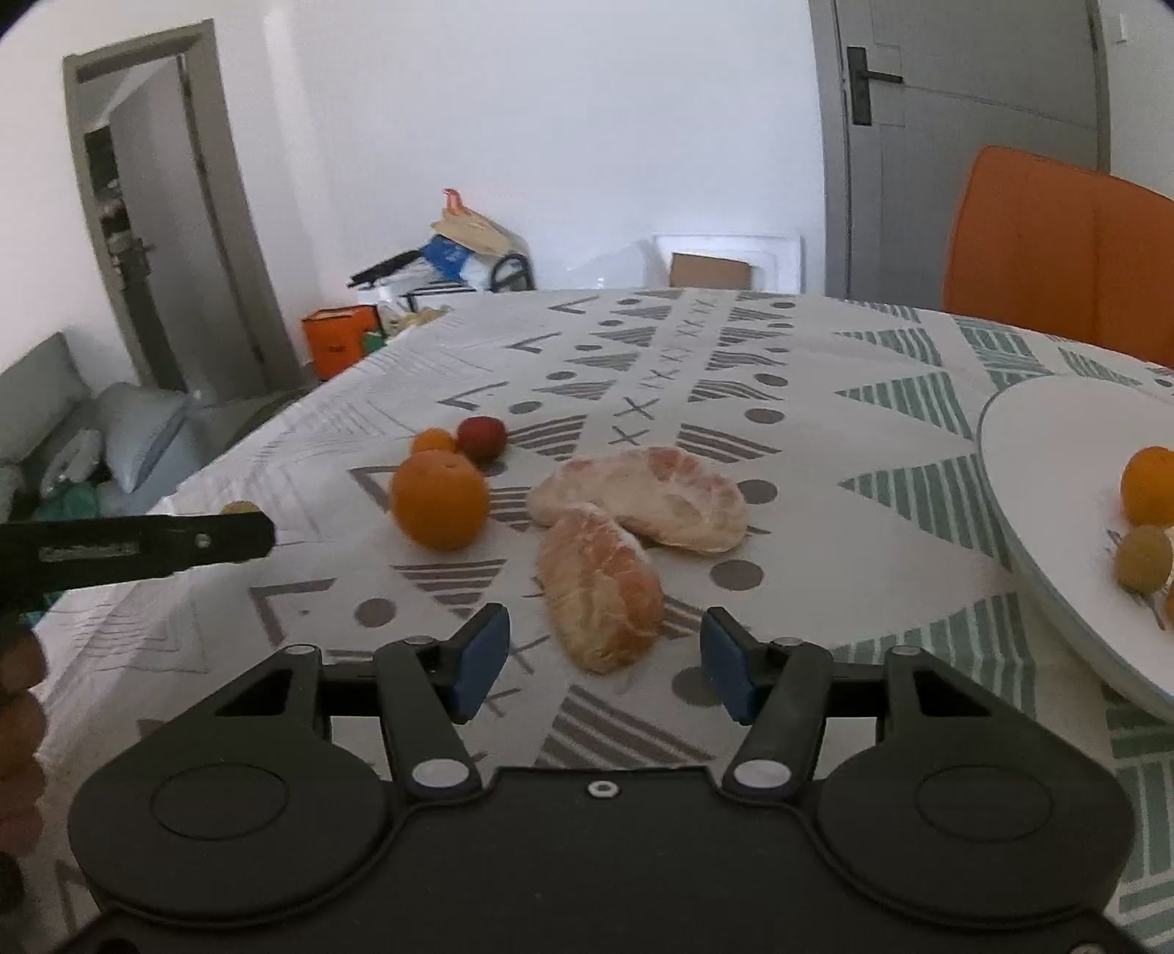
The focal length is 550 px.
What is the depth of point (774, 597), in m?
0.18
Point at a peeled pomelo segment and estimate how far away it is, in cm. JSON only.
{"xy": [599, 587], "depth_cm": 16.2}
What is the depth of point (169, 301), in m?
2.17
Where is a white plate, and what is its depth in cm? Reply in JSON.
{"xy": [1041, 456], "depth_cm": 17.8}
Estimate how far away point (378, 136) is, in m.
1.72
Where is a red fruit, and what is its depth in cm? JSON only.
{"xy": [481, 438], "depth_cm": 25.9}
